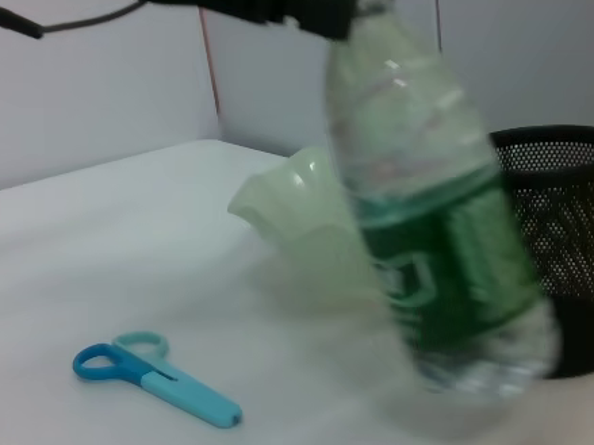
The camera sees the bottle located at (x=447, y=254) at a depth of 12in.
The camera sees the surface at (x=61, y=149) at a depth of 35in.
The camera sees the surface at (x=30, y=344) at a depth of 20in.
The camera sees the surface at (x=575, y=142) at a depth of 16in.
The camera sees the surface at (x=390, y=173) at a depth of 12in.
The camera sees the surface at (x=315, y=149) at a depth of 24in.
